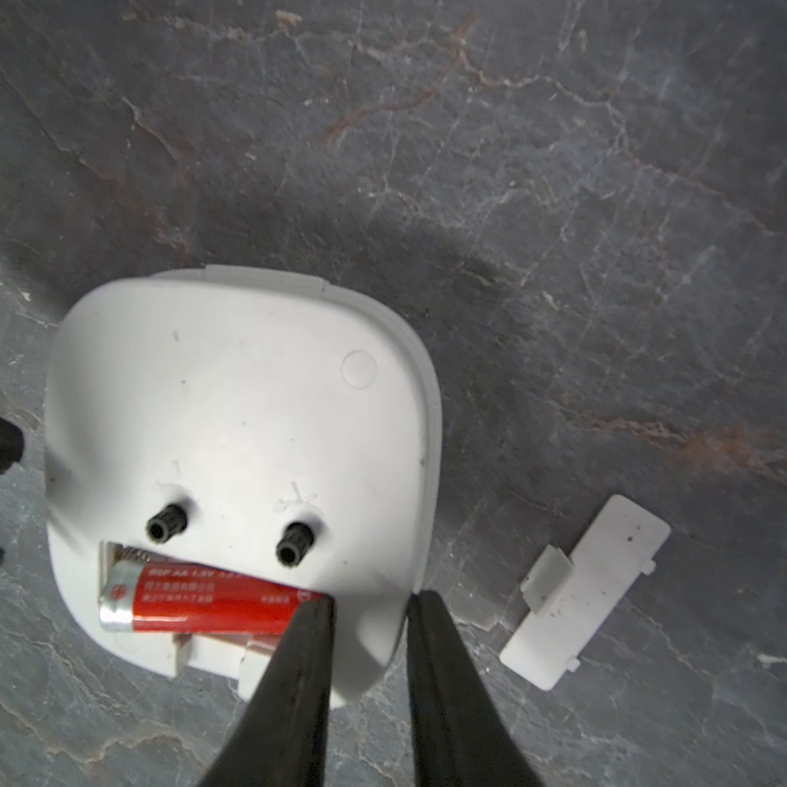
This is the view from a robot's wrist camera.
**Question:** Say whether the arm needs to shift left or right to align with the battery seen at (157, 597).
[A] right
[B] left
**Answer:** [B]

